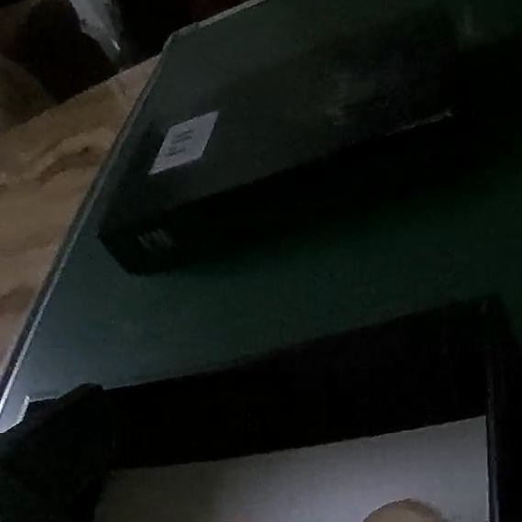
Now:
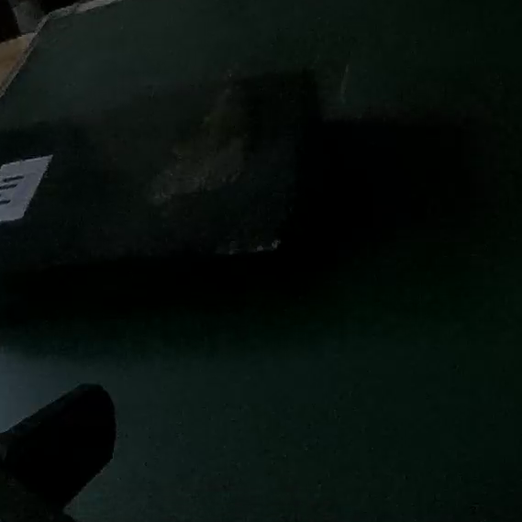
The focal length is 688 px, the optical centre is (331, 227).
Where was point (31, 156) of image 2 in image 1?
[197, 115]
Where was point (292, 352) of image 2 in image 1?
[475, 212]
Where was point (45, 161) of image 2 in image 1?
[213, 115]
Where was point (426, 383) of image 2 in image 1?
out of view
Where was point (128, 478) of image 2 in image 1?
hidden
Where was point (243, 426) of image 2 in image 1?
[443, 275]
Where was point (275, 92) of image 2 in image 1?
[415, 23]
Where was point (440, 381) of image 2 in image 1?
out of view
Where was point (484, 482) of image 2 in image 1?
out of view
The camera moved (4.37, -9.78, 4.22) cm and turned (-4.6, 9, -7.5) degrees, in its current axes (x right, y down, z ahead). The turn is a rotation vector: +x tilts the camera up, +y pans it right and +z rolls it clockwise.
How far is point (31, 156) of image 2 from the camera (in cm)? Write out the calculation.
Match in image 1: (197, 115)
Lens distortion: too large to triangulate
Depth by eye ≈ 46.2 cm
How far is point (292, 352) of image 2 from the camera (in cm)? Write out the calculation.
Match in image 1: (475, 212)
Lens distortion: small
Corrected for the turn = (475, 212) rotated by (4.6, -9, 7.5) degrees = (370, 169)
Parallax in y = 169 - 352 = -183 px
Pixels from centre = 169 - 227 = -58 px
Depth = (focal length × move down - pixels from centre × move ahead) / parallax = (688 × (-9.78) - (-58) × 4.22) / (-183) = (-6728.64 - (-244.76)) / (-183) = -6483.88 / (-183) = 35.4 cm
